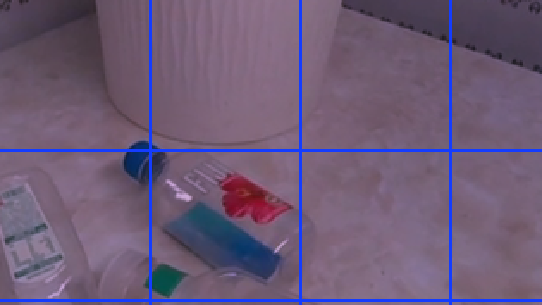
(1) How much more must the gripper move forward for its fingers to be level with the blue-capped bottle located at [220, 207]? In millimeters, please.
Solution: 282 mm.
